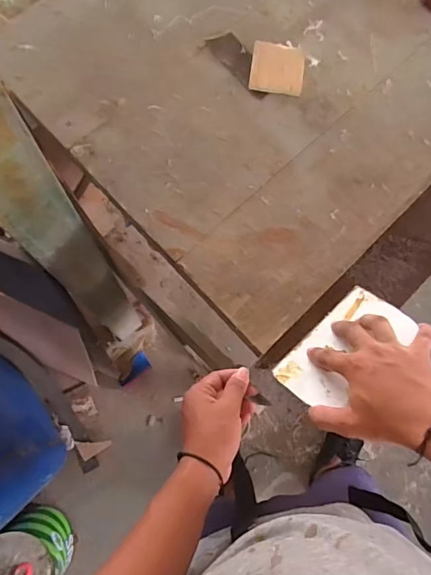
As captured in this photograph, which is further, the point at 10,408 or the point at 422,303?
the point at 422,303

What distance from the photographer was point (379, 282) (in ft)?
1.790

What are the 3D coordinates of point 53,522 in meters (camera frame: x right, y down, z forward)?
(-0.406, 0.588, 1.134)

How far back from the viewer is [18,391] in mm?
1200

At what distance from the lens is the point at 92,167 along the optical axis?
0.574 m

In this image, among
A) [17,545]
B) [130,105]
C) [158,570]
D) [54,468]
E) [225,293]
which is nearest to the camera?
[158,570]

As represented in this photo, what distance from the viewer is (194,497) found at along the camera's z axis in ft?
1.344

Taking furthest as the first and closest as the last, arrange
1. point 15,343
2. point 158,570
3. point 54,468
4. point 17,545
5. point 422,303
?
point 422,303 > point 15,343 > point 54,468 > point 17,545 > point 158,570

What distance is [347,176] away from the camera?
0.581 meters

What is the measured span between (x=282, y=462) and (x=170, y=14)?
1095mm

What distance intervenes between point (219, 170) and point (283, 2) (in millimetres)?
281

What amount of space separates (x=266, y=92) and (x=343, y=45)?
0.137 meters

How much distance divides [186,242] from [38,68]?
1.023ft

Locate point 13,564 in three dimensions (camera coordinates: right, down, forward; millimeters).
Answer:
(-450, 619, 1012)

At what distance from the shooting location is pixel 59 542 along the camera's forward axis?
1.094 m

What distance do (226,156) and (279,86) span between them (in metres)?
0.123

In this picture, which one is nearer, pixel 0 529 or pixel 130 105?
pixel 130 105

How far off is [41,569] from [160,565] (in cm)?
83.4

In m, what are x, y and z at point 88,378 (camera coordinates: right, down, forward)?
(-0.357, 0.256, 1.278)

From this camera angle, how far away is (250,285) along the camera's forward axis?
0.544m

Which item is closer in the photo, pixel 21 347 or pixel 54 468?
pixel 54 468

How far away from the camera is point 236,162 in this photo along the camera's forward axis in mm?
586

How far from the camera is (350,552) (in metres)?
0.332
